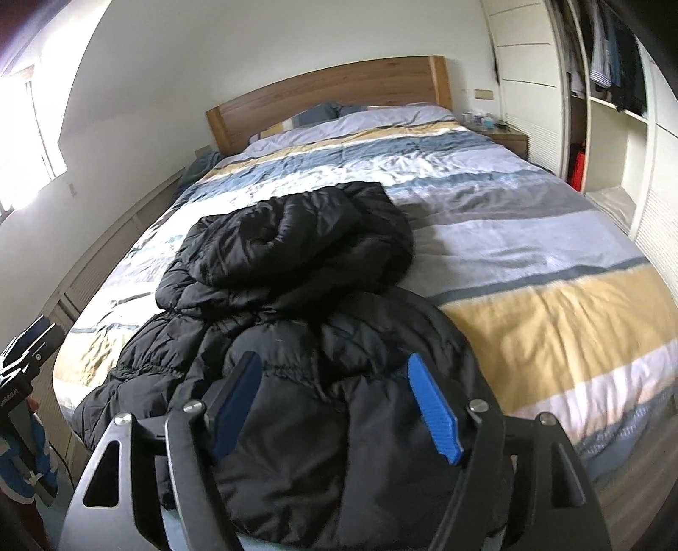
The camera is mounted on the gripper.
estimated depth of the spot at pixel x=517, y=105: 1.21 meters
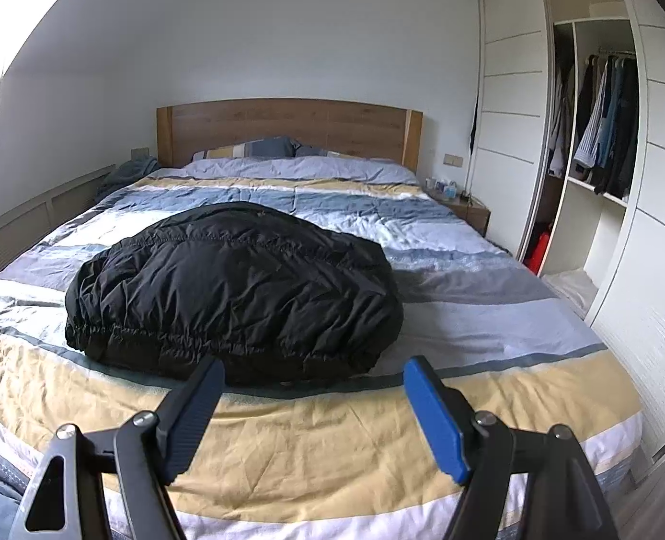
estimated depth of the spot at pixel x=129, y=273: 0.35 meters
